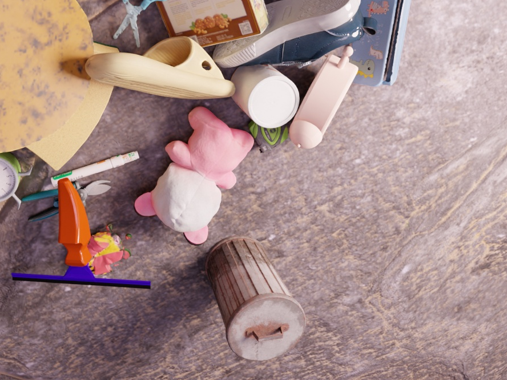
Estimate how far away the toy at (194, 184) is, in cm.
86.2
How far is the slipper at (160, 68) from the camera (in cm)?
73.2
